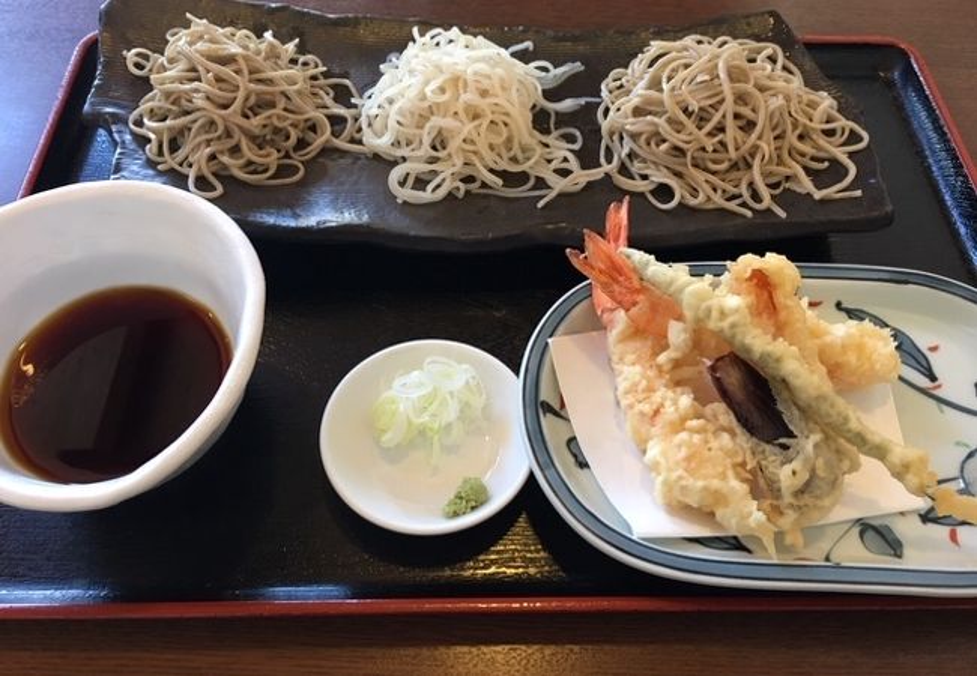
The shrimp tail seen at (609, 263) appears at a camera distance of 52 centimetres.
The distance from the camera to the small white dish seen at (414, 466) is 52 centimetres.
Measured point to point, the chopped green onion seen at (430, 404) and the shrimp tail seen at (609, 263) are 10 centimetres apart.
